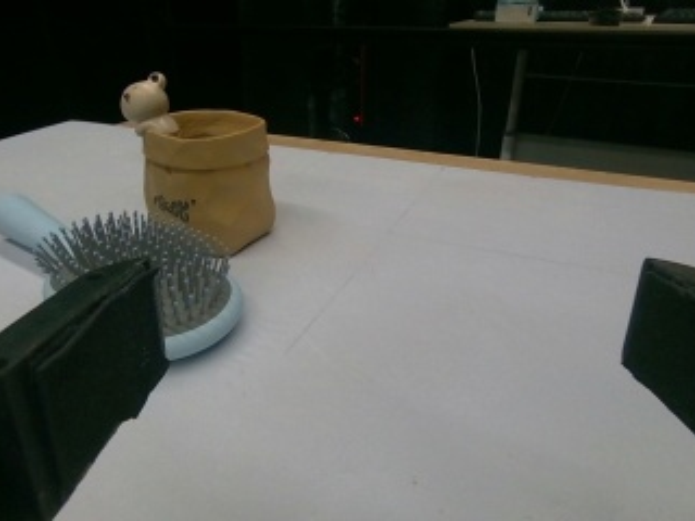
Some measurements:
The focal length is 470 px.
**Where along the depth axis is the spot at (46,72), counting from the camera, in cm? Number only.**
125.6

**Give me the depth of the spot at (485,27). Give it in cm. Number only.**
105.1

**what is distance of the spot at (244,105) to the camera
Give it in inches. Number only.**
57.7

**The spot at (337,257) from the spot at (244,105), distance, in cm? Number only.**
129.5

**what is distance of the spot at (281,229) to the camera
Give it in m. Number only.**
0.340

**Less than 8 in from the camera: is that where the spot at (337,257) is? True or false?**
false

